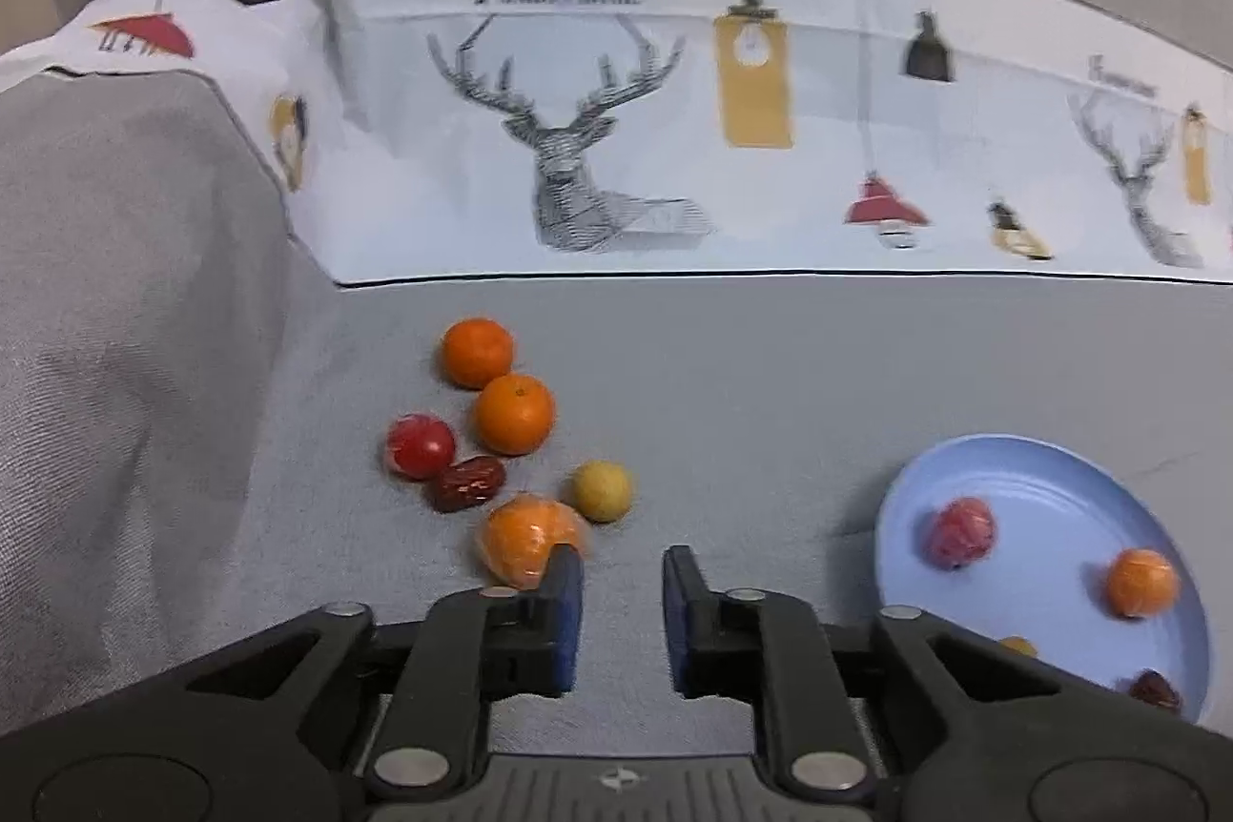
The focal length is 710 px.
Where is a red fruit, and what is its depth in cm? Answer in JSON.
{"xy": [420, 446], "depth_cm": 29.9}
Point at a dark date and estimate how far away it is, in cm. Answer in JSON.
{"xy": [467, 484], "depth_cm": 29.6}
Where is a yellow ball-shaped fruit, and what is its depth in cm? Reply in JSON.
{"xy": [604, 489], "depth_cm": 29.9}
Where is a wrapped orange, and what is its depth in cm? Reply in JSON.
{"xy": [527, 537], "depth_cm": 26.1}
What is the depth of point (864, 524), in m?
0.323
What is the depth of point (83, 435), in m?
0.167
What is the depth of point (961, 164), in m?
0.557
